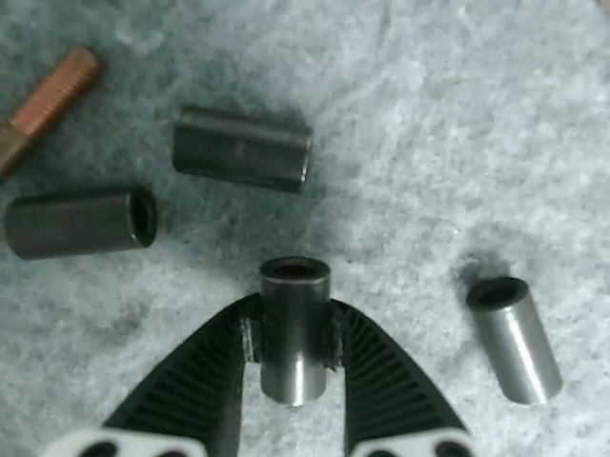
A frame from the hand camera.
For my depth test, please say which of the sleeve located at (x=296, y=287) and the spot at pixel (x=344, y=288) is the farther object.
The spot at pixel (x=344, y=288)
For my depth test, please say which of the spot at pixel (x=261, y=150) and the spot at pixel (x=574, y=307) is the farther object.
The spot at pixel (x=574, y=307)
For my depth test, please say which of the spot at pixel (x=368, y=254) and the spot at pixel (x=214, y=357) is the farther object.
The spot at pixel (x=368, y=254)
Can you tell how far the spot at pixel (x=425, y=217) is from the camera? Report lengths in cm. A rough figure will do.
About 13 cm
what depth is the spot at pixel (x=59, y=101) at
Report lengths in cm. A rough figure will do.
About 11 cm
